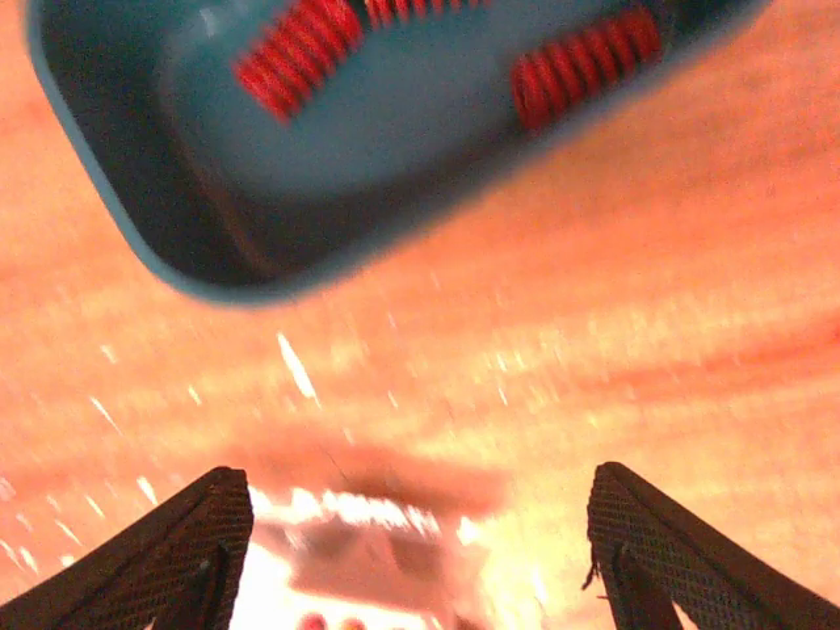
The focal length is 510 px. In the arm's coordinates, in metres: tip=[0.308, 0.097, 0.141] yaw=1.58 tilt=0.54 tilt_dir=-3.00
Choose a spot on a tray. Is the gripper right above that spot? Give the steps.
Tray: pixel (172, 197)
Going straight down, the gripper lands at: (448, 407)
Offset right in the image: about -0.109 m
Offset up in the image: about 0.087 m
Image right, in the arm's axes = (cos(yaw), sin(yaw)) = (cos(1.58), sin(1.58)) = (-0.009, 1.000)
Image up, in the arm's axes = (-sin(yaw), cos(yaw)) = (-1.000, -0.009)
Move = offset right * image right + offset up * image up = -0.109 * (-0.009, 1.000) + 0.087 * (-1.000, -0.009) = (-0.086, -0.110) m
New position = tip + move = (0.308, 0.097) + (-0.086, -0.110) = (0.222, -0.013) m
Length of the move = sqrt((-0.086)^2 + (-0.110)^2) = 0.140 m
Lined up (within 0.02 m)? 0.140 >= 0.02, so no
